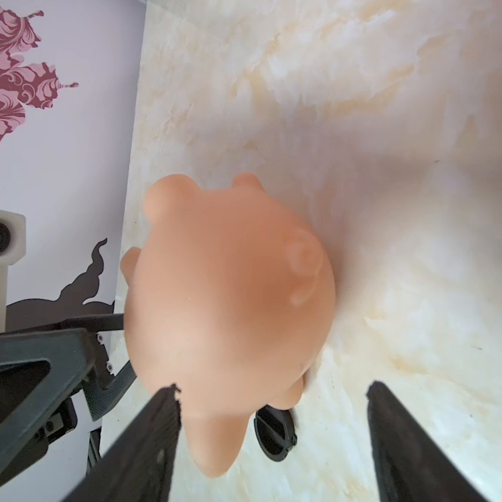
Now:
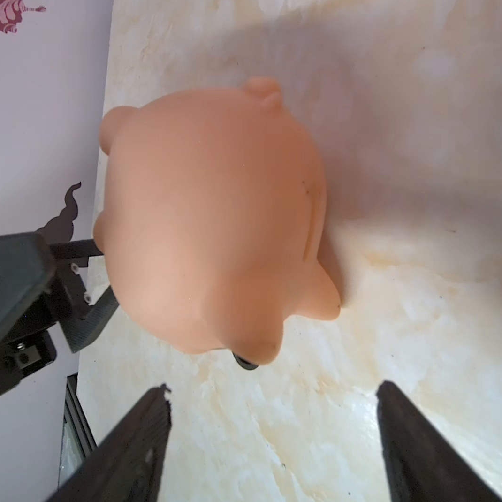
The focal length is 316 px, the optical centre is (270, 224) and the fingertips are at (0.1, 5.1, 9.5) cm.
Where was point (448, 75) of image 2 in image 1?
[462, 190]
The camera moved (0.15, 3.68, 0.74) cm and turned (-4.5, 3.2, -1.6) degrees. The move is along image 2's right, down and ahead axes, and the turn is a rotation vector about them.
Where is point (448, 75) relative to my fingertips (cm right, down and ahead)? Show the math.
In image 1: (462, 190)
Lens distortion: small
Without the rotation = (462, 190) rotated by (4.5, -3.2, 1.6) degrees = (442, 171)
Disparity in y = 171 - 75 = 96 px
Pixels from centre = 171 - 224 = -53 px
Depth = (focal length · move down - pixels from centre · move ahead) / disparity = (316 · 3.68 - (-53) · 0.74) / 96 = (1162.88 - (-39.22)) / 96 = 1202.1 / 96 = 12.5 cm
Right of the camera ≈ 7.1 cm
Down from the camera ≈ -5.5 cm
Offset = (right, down, depth) - fingertips = (7.1, -5.5, 12.5) - (0.1, 5.1, 9.5) = (7.0, -10.6, 3.0) cm
Between the fingers? no
